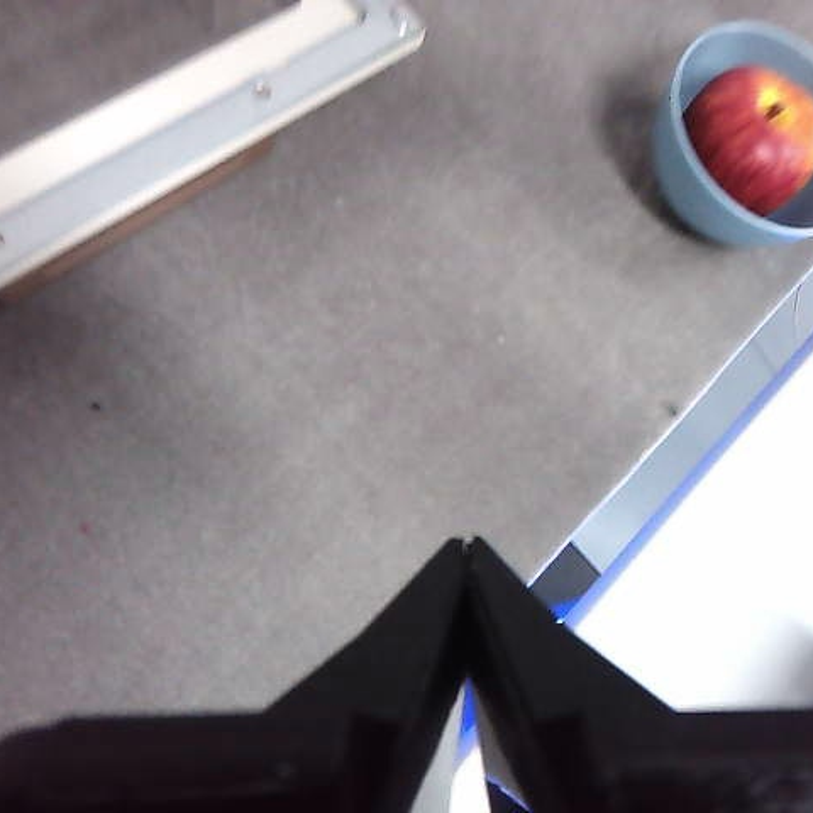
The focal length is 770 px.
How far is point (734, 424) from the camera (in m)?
0.422
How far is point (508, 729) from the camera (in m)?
0.086
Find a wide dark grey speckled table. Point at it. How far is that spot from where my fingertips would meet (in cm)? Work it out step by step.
Where the fingertips would meet: at (464, 563), depth ≈ 13.3 cm
Wide dark grey speckled table: at (300, 422), depth ≈ 33.9 cm
Forward = object depth − fingertip depth = 33.9 − 13.3 = 20.6 cm
Right of the fingertips ≈ -7.3 cm
Down from the fingertips ≈ -2.0 cm
Distance = √(forward² + right² + down²) = √(20.6² + (-7.3)² + (-2.0)²) = 21.9 cm
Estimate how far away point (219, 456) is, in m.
0.325
